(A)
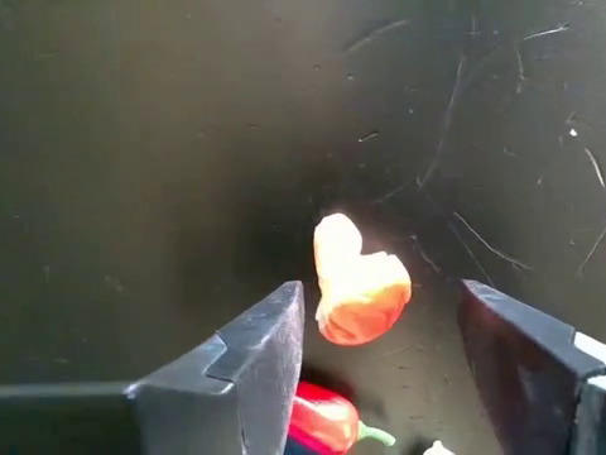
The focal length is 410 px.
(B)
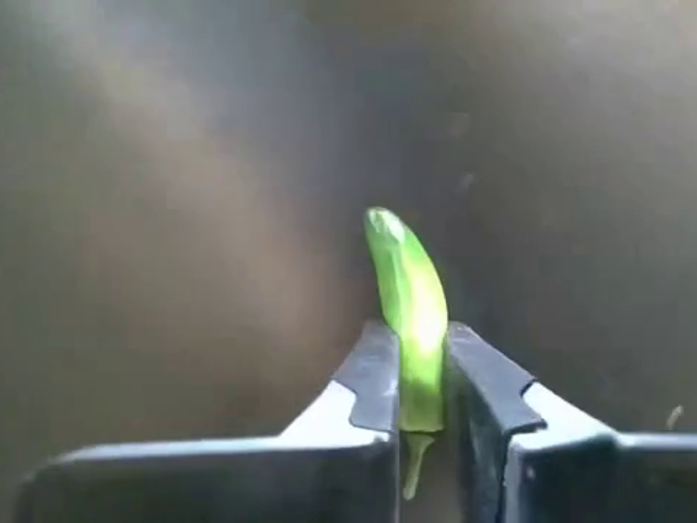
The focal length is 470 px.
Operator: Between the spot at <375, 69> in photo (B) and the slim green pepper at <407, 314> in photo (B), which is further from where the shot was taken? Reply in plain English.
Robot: That would be the spot at <375, 69> in photo (B).
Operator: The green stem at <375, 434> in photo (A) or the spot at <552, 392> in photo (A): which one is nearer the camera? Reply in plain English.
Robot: Should be the spot at <552, 392> in photo (A).
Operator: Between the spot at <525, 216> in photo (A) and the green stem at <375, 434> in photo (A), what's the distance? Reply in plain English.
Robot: Around 0.085 m.
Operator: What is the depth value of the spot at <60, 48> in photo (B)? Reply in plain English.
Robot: Its depth is about 0.148 m.
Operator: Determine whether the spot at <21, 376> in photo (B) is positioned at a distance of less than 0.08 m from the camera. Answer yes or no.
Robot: no
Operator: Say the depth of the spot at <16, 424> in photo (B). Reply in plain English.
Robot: It's roughly 0.128 m from the lens.
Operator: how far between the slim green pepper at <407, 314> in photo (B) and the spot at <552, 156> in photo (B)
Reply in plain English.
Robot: 0.064 m
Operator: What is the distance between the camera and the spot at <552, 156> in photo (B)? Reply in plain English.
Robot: About 0.127 m from the camera.
